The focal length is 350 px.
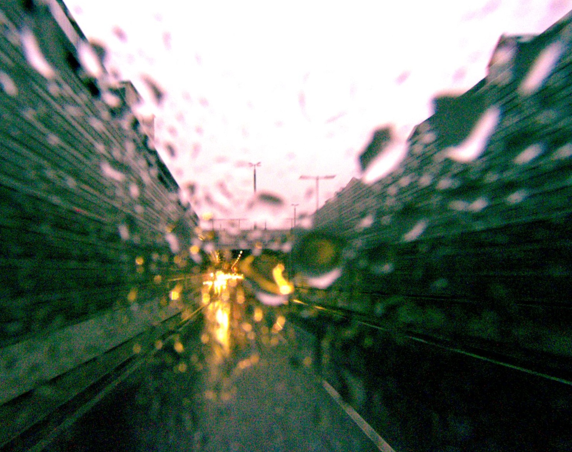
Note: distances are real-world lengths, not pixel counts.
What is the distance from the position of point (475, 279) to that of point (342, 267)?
32.7ft

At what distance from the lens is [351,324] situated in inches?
636

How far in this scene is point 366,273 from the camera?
15321 mm

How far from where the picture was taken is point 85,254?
628 cm

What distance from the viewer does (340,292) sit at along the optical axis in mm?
18552

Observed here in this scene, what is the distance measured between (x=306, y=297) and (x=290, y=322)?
11.8 metres

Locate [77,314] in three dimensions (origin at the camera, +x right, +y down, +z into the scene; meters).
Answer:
(-3.78, 1.56, 5.73)

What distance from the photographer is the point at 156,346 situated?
352 inches

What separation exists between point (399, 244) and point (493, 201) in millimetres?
4224

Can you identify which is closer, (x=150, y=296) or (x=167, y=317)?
(x=150, y=296)

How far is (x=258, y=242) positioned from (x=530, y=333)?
27539mm

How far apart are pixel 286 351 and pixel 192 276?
15.8m

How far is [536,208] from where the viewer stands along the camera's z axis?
7.36 meters

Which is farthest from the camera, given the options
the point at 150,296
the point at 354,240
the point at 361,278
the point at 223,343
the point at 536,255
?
the point at 354,240

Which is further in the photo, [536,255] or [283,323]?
[283,323]

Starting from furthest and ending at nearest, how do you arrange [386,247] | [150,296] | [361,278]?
[361,278], [386,247], [150,296]

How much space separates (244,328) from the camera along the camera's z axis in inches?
499

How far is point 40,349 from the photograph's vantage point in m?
4.40

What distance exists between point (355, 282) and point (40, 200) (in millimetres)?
13684

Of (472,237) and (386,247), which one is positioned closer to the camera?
(472,237)

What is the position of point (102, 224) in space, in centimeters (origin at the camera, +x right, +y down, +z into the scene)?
(-400, -7, 731)

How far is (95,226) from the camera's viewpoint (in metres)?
6.85

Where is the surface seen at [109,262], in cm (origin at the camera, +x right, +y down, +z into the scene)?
(-404, 79, 753)
